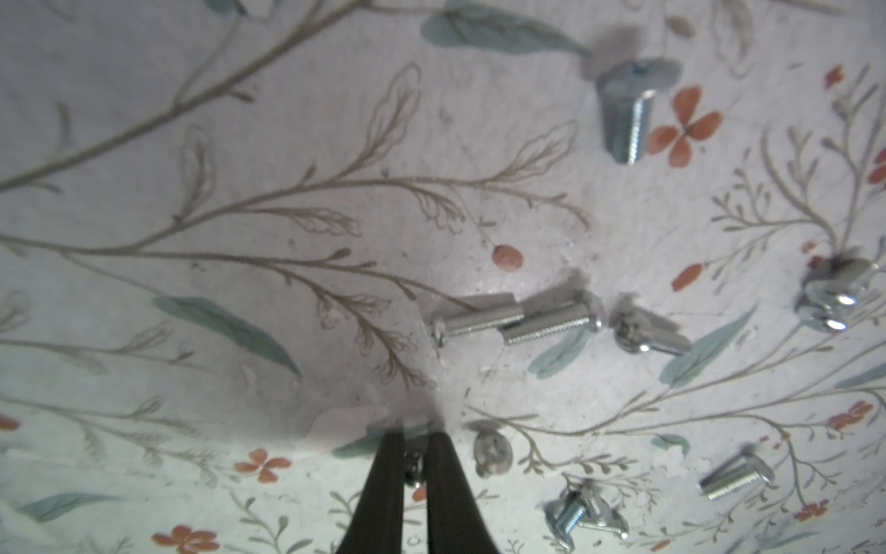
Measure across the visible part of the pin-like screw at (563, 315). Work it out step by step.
Real size ≈ 2.3 cm
Endpoints: (517, 322), (603, 310)
Apparent size = sqrt((603 - 517)^2 + (322 - 310)^2) = 87 px
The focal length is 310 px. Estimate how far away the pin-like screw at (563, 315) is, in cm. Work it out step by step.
Distance = focal length * real size / apparent size = 310 * 2.3 / 87 = 8.2 cm
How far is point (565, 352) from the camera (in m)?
0.087
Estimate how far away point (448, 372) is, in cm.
8.3
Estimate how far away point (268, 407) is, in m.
0.083
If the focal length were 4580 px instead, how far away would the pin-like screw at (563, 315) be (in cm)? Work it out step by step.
Distance = focal length * real size / apparent size = 4580 * 2.3 / 87 = 121.1 cm
